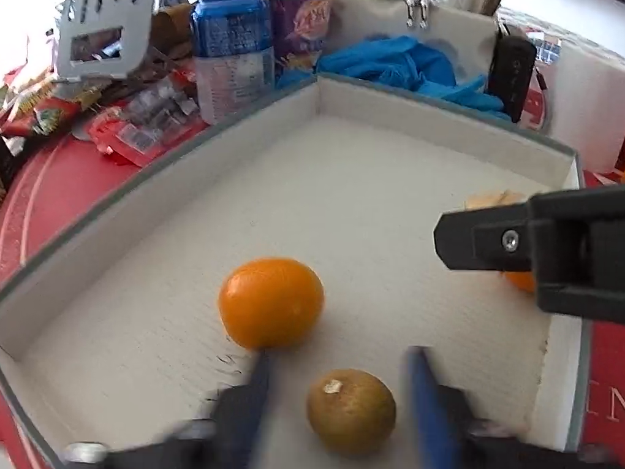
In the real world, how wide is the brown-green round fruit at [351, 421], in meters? 0.026 m.
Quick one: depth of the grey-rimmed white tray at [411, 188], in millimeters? 220 mm.
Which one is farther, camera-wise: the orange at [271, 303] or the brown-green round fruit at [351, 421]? The orange.
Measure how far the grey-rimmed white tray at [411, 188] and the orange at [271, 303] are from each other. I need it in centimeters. 13.1 cm.
